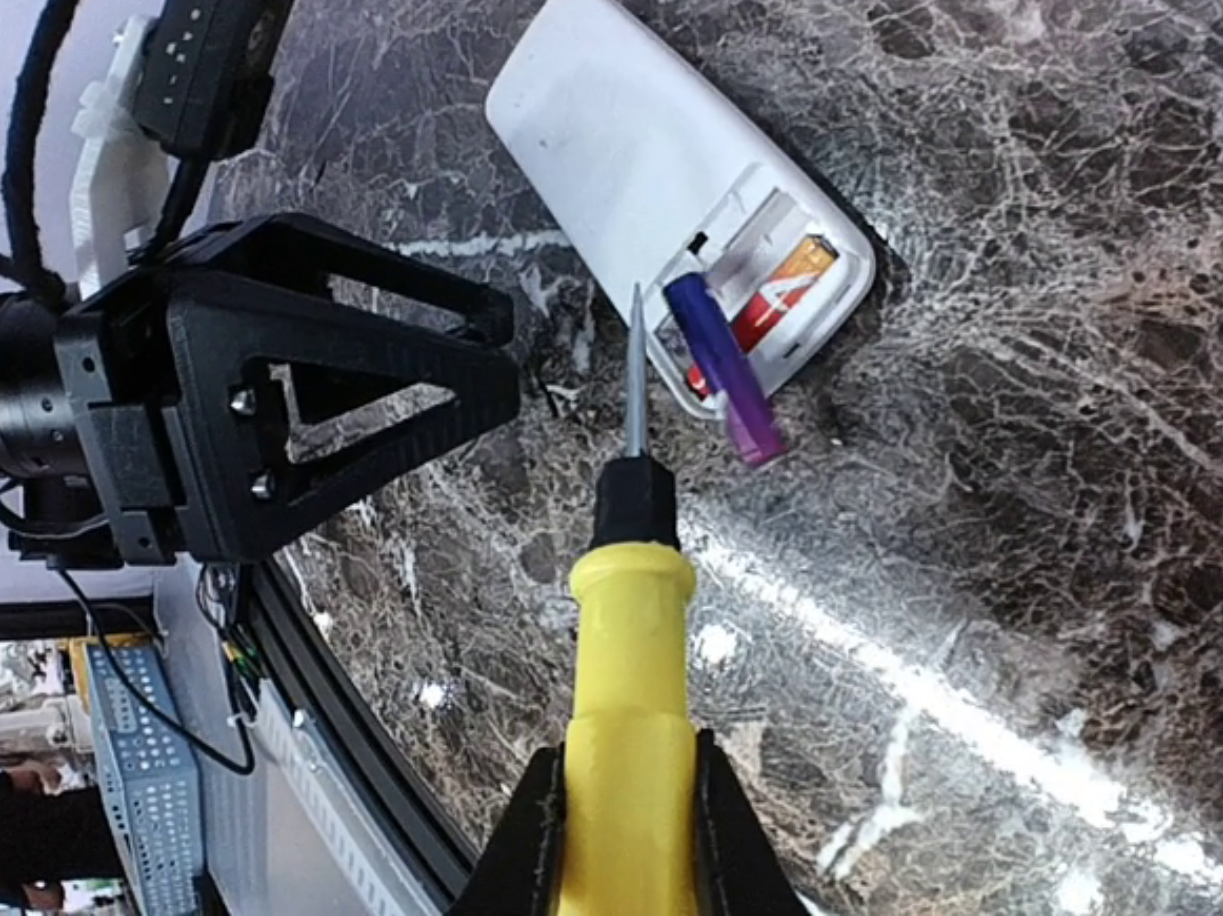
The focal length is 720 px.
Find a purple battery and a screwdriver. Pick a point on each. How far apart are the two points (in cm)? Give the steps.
Purple battery: pixel (699, 316), depth ≈ 14.1 cm
Screwdriver: pixel (630, 759), depth ≈ 7.9 cm
Difference in the image plane ≈ 6.1 cm
Depth difference = 14.1 - 7.9 = 6.2 cm
Straight-line distance = √(difference in the image plane² + depth difference²) = √(6.1² + 6.2²) = 8.7 cm
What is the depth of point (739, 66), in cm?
16.8
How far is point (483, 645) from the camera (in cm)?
23.4
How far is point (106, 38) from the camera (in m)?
0.43
